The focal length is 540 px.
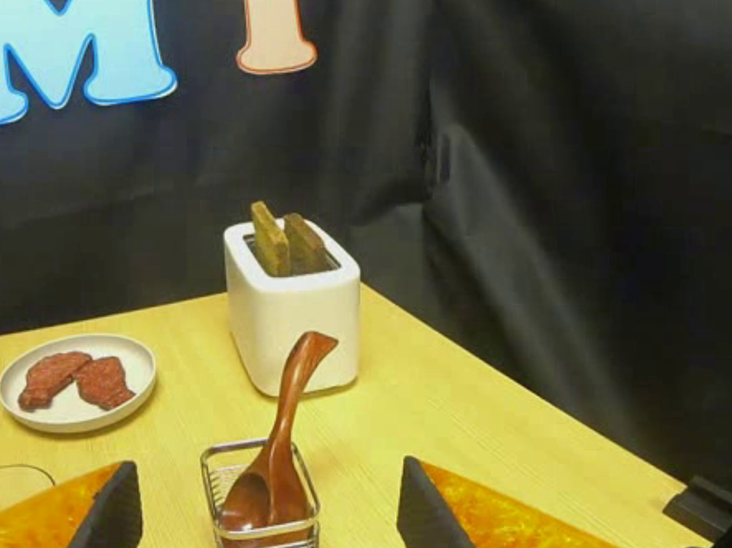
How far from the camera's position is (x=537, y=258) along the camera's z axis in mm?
1018

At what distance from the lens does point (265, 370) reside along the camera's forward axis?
574 millimetres

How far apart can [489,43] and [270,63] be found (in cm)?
43.8

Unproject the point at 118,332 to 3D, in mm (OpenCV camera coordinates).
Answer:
(-370, 105, 732)

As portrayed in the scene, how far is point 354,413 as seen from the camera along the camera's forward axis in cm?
57.8

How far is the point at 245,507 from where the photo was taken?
34.4cm

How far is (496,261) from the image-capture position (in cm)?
105.2

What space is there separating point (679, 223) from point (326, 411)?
2.107 feet

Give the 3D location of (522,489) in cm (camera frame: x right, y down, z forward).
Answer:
(15.9, 23.3, 45.7)

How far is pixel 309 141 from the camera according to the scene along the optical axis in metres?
1.017

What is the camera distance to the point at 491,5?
0.892 m

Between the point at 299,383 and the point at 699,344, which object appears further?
the point at 699,344

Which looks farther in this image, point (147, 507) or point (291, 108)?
point (291, 108)

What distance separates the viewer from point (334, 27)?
0.965 meters

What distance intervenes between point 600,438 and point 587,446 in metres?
0.023

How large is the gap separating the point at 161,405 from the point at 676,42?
0.931 meters

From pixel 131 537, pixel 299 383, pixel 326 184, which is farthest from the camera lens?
pixel 326 184
